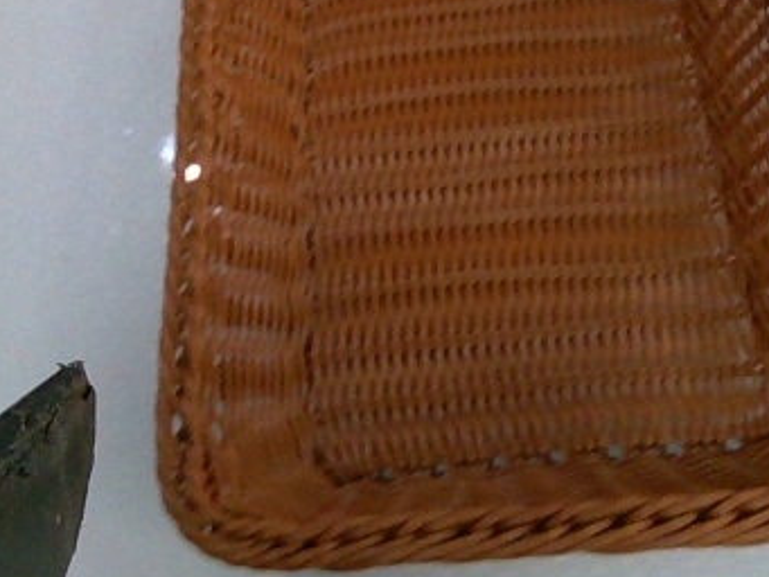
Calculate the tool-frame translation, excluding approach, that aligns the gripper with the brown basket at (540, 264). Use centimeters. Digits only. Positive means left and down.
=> (-5.0, 13.2)
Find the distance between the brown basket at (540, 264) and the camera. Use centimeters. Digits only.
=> 35.7
